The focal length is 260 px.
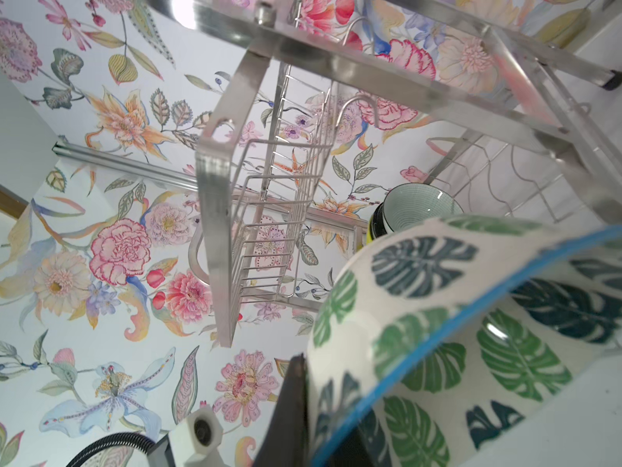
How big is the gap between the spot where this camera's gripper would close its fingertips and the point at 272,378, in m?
0.668

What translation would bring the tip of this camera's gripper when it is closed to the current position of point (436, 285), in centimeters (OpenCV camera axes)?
(2.8, -3.6, -4.2)

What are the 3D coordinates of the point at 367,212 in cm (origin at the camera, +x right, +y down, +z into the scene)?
(17.2, -6.2, 80.4)

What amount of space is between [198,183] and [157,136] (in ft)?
2.249

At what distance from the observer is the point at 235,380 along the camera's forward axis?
665mm

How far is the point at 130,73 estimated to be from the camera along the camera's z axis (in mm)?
498

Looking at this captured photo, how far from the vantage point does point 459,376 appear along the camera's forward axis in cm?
12.9

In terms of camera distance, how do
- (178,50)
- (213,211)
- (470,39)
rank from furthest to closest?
1. (178,50)
2. (470,39)
3. (213,211)

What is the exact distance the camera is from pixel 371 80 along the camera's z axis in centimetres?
12.7

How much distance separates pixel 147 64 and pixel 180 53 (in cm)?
8.2

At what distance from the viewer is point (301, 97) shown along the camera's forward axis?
48.9 cm

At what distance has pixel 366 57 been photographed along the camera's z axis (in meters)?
0.122

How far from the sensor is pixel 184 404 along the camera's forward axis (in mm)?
625

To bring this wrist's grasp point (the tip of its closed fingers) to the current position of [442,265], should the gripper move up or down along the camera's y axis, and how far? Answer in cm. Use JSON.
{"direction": "up", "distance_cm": 4.0}

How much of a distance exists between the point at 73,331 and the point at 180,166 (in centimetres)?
45.4

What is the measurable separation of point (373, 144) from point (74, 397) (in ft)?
2.737

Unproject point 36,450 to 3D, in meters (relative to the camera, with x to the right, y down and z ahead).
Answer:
(-0.558, 0.412, 0.544)

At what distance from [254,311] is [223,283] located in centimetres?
60.5

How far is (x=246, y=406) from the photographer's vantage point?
0.653 meters

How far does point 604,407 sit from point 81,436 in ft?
2.791

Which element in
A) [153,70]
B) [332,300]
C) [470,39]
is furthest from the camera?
[153,70]

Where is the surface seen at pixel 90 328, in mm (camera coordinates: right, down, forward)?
(-526, 212, 627)

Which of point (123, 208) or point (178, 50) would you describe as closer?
point (178, 50)

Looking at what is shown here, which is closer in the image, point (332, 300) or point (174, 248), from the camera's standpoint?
point (332, 300)

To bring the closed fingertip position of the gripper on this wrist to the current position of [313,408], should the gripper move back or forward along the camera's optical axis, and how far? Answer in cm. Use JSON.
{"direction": "back", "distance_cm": 3.3}

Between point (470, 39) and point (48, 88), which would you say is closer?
point (470, 39)

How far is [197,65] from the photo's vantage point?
46.3 centimetres
